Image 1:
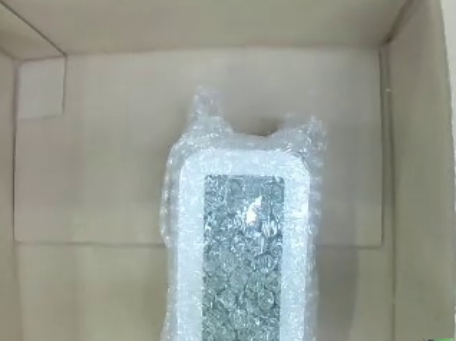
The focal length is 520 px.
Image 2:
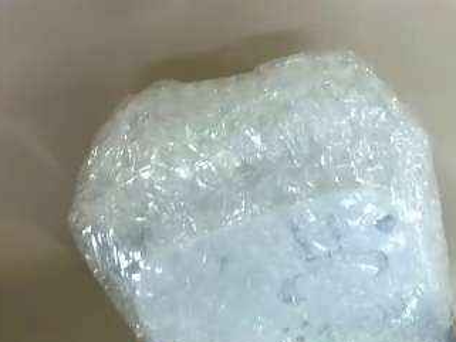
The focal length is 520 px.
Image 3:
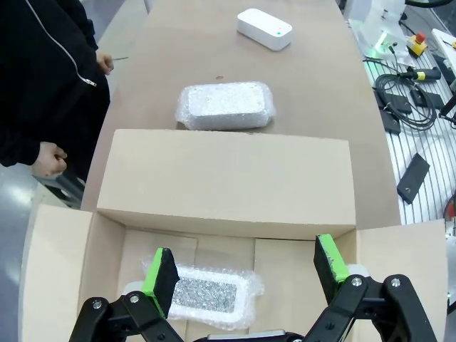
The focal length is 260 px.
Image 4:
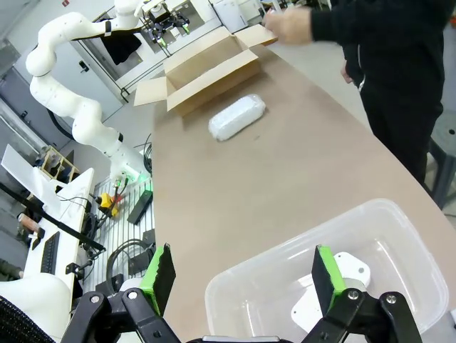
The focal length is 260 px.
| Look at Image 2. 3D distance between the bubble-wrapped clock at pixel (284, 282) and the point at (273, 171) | 26 mm |
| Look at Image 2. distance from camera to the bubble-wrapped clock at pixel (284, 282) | 112 mm |
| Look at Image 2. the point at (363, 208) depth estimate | 104 mm |
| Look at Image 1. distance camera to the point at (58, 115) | 329 mm |
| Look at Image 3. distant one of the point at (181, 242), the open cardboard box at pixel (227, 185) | the point at (181, 242) |
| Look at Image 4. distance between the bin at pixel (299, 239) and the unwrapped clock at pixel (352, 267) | 97 mm |
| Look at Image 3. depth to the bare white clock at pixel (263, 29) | 527 mm |
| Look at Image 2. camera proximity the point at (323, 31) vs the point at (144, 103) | the point at (144, 103) |
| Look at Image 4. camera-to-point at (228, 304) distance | 417 mm |
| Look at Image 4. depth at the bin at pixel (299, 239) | 362 mm |
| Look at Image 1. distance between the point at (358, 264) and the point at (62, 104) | 215 mm |
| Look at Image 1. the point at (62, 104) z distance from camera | 329 mm |
